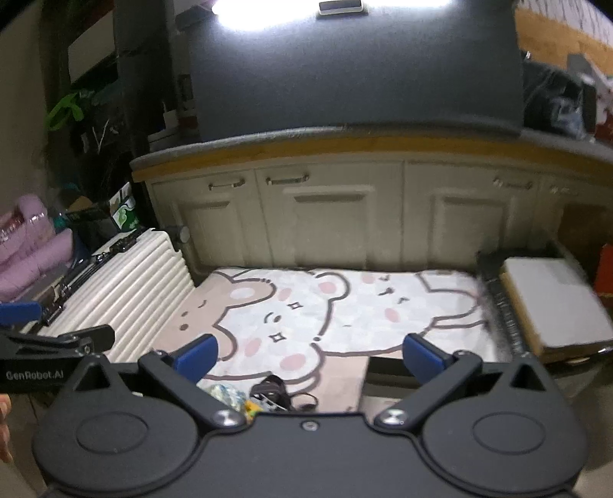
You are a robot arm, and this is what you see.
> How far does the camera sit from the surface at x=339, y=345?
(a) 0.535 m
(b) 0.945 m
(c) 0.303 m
(a)
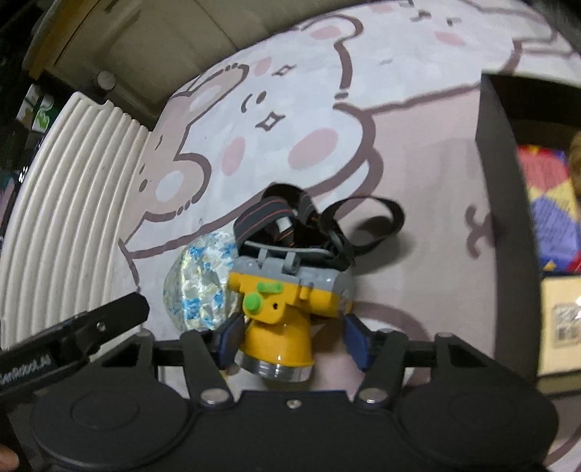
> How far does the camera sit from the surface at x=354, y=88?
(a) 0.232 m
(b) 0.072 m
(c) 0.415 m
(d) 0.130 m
(a)
